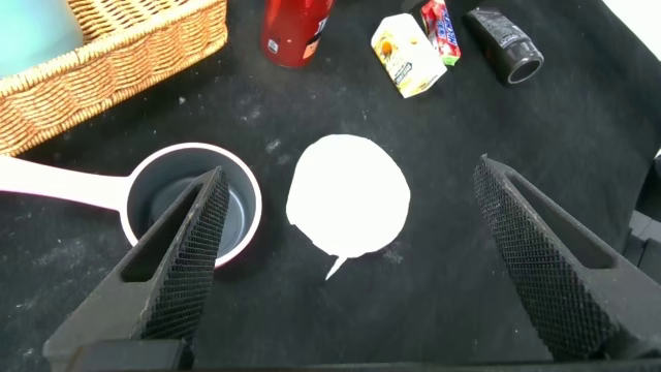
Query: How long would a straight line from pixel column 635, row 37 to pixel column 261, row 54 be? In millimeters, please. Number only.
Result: 673
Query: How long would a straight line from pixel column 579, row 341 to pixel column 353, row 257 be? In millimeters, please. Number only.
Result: 224
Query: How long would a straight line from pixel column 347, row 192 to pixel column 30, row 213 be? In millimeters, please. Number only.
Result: 233
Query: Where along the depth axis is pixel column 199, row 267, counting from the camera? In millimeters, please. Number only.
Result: 93
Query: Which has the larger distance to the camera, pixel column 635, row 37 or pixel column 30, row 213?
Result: pixel column 635, row 37
